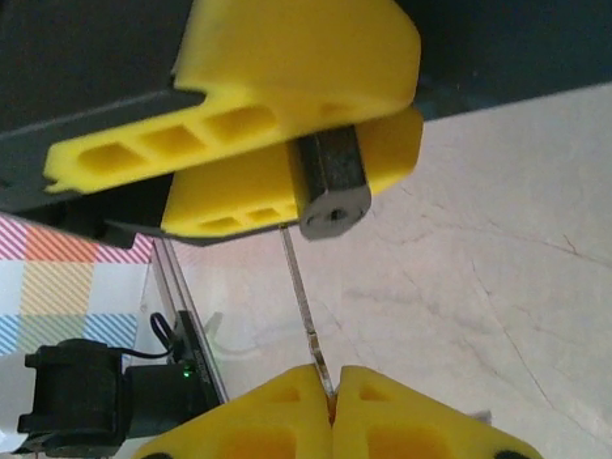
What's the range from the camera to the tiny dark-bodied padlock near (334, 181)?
About 8.9 cm from the camera.
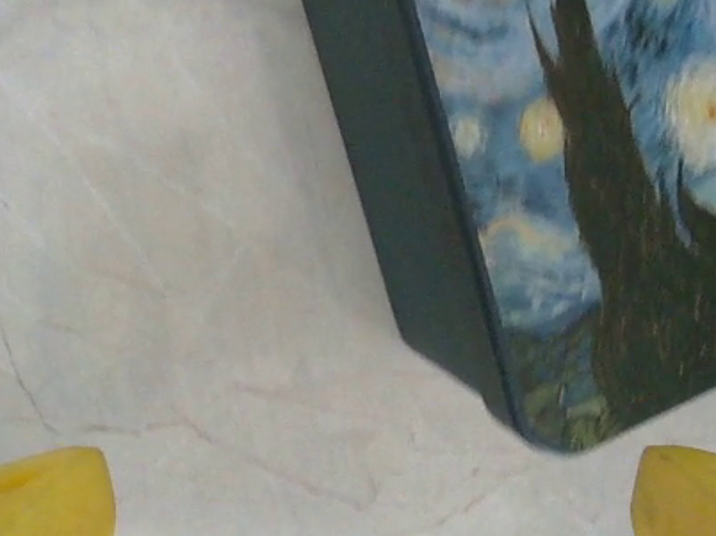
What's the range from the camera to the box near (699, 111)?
About 14.3 cm from the camera.
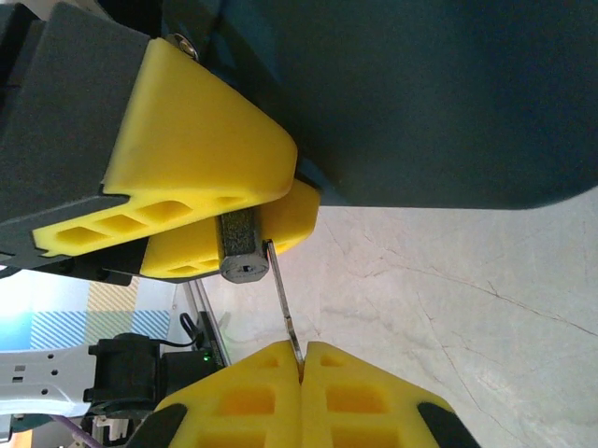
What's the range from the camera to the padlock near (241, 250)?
About 9.1 cm from the camera.
